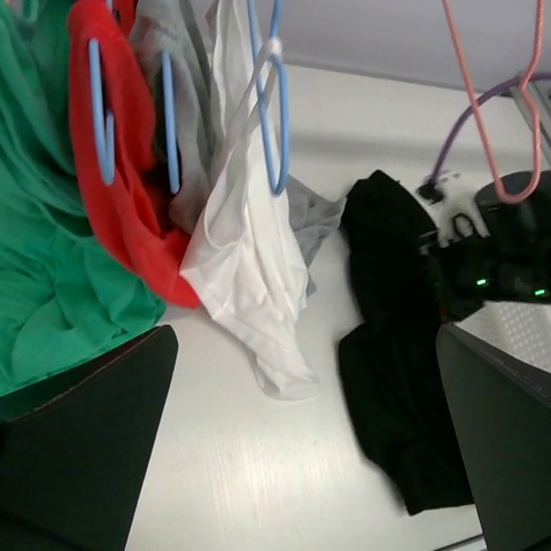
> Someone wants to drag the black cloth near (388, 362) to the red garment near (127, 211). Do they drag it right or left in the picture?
left
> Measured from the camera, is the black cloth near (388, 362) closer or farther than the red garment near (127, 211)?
farther
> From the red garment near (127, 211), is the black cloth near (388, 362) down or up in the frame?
down
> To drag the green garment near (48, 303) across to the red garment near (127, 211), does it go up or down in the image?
up
